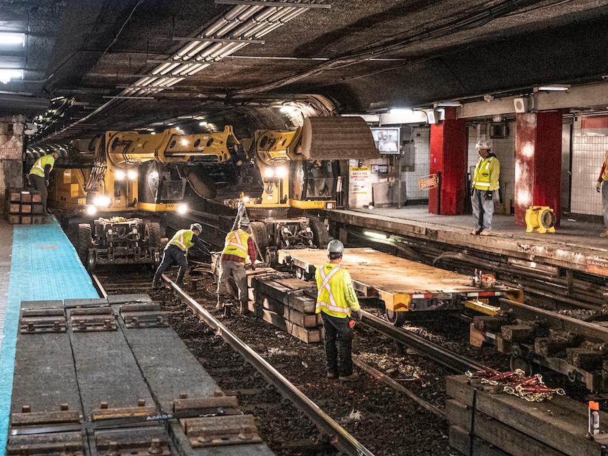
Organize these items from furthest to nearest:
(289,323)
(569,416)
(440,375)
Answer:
(289,323) → (440,375) → (569,416)

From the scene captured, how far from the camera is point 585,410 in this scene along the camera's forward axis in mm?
6270

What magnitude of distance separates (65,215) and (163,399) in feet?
74.9

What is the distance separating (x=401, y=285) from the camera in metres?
10.7

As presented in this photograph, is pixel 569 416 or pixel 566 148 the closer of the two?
pixel 569 416

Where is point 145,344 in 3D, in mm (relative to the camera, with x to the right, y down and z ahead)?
(-1079, 793, 5788)

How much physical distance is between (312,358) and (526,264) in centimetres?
526

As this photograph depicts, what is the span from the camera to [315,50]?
1505 centimetres

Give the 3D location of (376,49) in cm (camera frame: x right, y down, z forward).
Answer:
(119, -292, 1397)

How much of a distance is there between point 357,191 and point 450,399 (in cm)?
1565

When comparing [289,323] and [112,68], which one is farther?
[112,68]

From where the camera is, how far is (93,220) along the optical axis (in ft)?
62.3

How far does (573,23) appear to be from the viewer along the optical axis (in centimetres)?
1247

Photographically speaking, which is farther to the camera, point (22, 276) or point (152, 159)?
point (152, 159)

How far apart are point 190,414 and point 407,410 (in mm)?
4186

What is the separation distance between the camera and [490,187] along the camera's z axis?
1363 cm

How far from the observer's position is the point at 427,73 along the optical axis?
56.7ft

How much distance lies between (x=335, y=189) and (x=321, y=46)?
844 centimetres

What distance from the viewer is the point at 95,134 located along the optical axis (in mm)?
37577

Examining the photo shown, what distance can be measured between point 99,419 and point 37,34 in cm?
911

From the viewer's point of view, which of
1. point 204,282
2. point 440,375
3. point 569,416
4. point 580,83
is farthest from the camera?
point 204,282

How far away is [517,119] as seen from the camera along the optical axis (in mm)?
16745

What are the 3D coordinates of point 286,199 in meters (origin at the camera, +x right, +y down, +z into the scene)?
(-0.42, -0.68, 20.21)
